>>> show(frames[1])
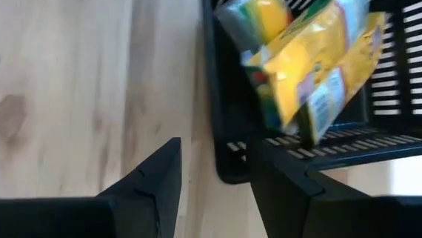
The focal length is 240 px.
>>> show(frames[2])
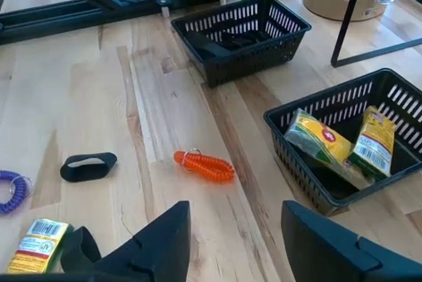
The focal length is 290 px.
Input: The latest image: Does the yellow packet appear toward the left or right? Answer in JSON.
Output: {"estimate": "left"}
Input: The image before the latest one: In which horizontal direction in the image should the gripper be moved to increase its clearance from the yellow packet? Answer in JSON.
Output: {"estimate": "left"}
